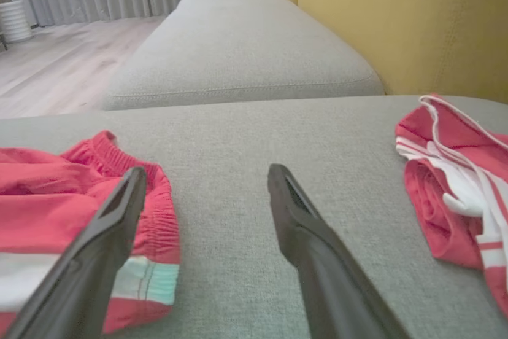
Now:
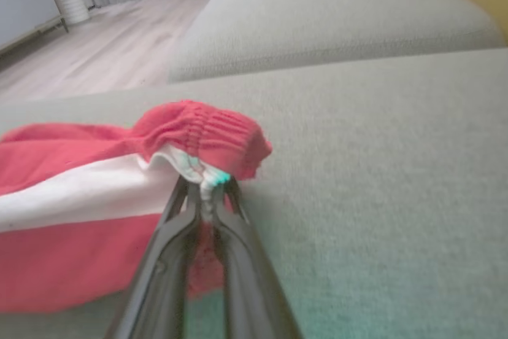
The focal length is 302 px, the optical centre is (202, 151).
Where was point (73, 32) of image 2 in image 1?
[13, 50]
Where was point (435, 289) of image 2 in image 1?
[266, 273]
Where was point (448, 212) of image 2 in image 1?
hidden
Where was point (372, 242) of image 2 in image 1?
[230, 241]
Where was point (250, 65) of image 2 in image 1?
[178, 98]
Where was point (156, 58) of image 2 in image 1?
[99, 82]
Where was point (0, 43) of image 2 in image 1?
out of view
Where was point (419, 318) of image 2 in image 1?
[251, 293]
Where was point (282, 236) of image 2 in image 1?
hidden
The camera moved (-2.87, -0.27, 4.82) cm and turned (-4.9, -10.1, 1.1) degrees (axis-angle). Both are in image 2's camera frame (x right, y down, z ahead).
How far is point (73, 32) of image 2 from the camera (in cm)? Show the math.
Match in image 1: (13, 50)
Lens distortion: small
With the camera's turn undone = (13, 50) rotated by (4.9, 10.1, -1.1) degrees = (74, 34)
Shift in y = 34 − 32 = 2 px, too small to triangulate
Estimated depth ≈ 275.6 cm
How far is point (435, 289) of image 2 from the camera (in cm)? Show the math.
Match in image 1: (266, 273)
Lens distortion: too large to triangulate
Estimated depth ≈ 12.3 cm
